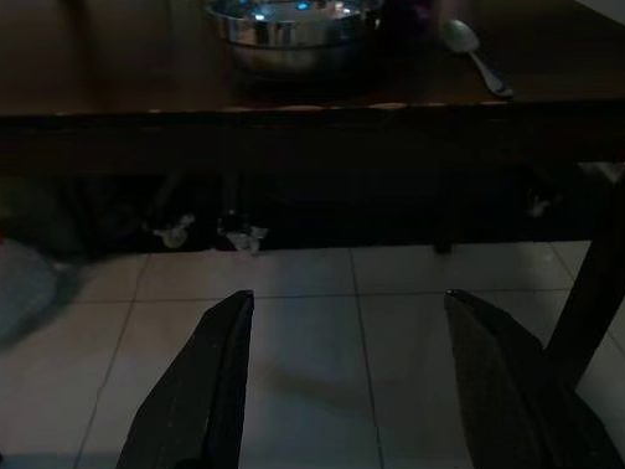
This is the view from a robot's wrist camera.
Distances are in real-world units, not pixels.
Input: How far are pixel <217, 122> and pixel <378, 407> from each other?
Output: My estimate is 30.1 inches.
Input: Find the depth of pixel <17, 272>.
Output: Pixel <17, 272> sits about 46.4 inches away.
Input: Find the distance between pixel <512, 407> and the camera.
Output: It's roughly 3.1 inches from the lens.
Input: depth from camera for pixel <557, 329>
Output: About 28.3 inches from the camera.
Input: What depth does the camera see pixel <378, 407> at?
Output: Depth: 39.8 inches.
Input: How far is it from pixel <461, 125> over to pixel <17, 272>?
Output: ~44.7 inches
